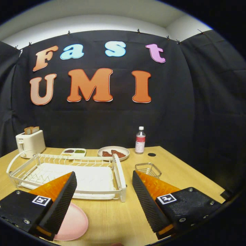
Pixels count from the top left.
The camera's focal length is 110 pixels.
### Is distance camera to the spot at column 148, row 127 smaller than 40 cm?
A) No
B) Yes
A

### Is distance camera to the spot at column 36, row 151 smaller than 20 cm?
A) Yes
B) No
B

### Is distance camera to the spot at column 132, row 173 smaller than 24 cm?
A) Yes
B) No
B

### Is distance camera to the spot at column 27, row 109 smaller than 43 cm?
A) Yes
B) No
B

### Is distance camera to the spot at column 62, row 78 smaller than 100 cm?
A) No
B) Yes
B

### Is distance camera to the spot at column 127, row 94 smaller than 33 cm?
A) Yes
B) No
B

